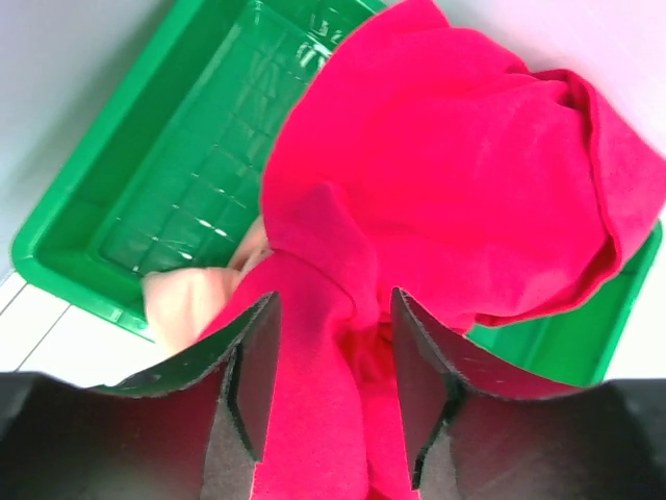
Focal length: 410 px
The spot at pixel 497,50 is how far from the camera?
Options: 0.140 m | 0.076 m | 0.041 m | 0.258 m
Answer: 0.258 m
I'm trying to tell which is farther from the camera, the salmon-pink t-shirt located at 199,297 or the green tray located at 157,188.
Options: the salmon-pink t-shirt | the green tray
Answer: the green tray
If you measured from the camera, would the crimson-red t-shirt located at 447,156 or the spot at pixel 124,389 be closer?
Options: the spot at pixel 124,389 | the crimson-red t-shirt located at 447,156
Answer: the spot at pixel 124,389
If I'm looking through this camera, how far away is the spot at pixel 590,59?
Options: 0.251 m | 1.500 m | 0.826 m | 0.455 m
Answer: 0.251 m
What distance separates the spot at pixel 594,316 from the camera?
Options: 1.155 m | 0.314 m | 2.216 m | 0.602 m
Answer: 0.314 m
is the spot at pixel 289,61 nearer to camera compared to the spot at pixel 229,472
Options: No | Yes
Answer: No
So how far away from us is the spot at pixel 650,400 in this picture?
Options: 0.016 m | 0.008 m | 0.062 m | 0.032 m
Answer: 0.032 m
